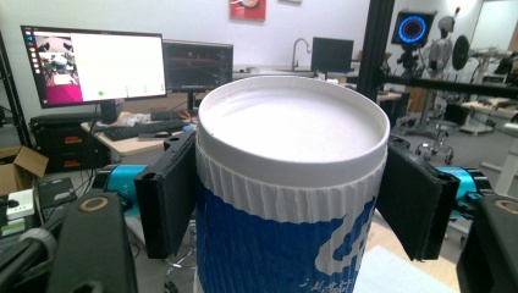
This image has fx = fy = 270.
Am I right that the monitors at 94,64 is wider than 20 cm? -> yes
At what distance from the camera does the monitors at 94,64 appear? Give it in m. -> About 1.326 m.
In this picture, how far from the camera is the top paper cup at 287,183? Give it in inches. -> About 2.7 in from the camera.
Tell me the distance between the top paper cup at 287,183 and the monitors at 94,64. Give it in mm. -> About 1569 mm, straight-line.
